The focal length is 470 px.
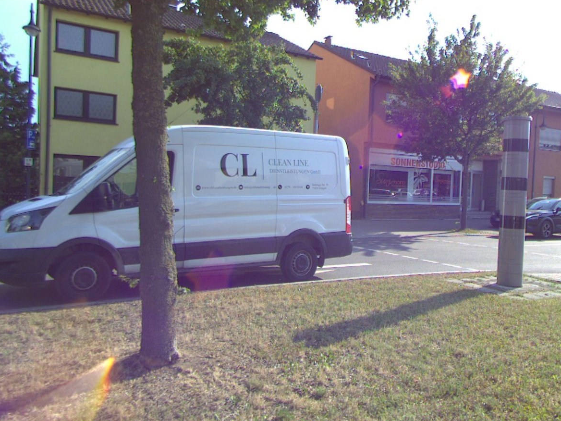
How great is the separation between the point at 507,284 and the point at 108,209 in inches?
238

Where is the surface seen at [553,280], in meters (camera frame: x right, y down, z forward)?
(4.65, 1.15, 7.75)

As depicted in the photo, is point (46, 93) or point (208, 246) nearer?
point (208, 246)

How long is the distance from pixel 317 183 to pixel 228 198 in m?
1.64

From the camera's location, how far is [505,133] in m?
7.36

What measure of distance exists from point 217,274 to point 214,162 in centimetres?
216

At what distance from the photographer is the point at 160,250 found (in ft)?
11.7

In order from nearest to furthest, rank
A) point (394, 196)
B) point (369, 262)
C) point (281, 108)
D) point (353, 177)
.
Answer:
point (353, 177) < point (369, 262) < point (281, 108) < point (394, 196)

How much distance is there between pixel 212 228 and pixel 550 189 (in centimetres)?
2937

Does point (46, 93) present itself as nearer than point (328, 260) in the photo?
No

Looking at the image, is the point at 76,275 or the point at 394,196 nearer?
the point at 76,275

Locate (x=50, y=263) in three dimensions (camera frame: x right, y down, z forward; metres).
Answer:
(-2.90, 0.63, 6.26)

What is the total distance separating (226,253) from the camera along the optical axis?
23.9 feet

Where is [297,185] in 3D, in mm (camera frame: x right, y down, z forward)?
(284, -400, 7782)

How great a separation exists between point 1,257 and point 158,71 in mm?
7793

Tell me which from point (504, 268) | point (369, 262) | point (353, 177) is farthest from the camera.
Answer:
point (369, 262)

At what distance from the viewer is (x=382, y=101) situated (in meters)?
23.1

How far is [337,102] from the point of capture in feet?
81.6

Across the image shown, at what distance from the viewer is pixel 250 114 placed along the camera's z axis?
15.1 metres

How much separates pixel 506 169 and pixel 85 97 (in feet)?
49.1

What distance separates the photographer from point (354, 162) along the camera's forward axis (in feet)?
27.5

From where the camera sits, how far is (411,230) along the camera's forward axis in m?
17.9

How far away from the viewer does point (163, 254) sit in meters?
3.54
